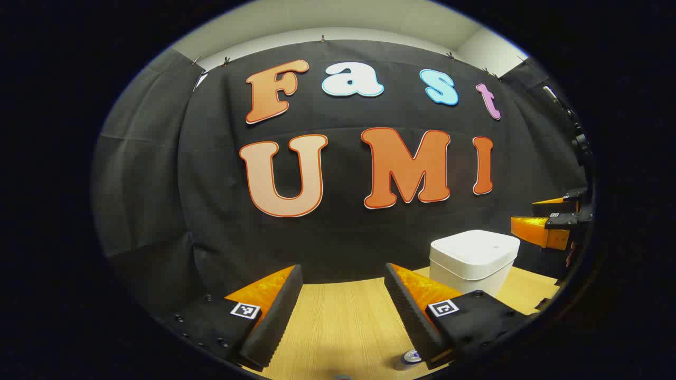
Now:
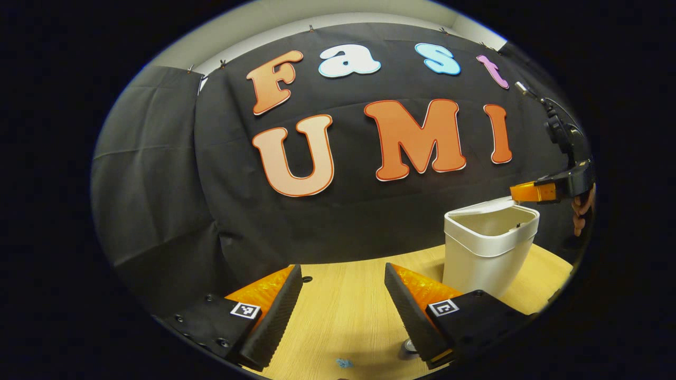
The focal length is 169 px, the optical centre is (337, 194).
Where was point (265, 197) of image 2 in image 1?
[246, 213]
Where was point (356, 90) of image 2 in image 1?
[355, 112]
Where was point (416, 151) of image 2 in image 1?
[405, 181]
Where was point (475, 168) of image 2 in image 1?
[457, 198]
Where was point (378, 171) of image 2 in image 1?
[366, 198]
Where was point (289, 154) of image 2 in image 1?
[277, 171]
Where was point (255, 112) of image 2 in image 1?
[248, 120]
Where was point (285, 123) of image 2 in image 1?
[278, 138]
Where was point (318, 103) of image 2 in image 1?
[315, 121]
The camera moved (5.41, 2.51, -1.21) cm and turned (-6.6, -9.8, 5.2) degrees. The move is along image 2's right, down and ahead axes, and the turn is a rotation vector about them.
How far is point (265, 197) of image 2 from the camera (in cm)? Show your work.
Same point in image 1: (246, 213)
Lens distortion: too large to triangulate
Estimated depth ≈ 65.3 cm
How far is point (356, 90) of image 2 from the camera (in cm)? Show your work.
Same point in image 1: (355, 112)
Lens distortion: too large to triangulate
Estimated depth ≈ 48.9 cm
